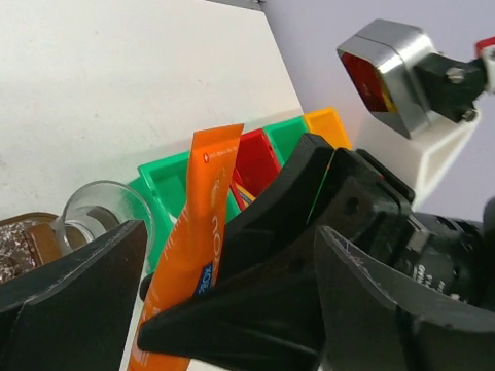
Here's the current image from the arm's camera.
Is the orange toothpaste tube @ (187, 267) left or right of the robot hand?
left
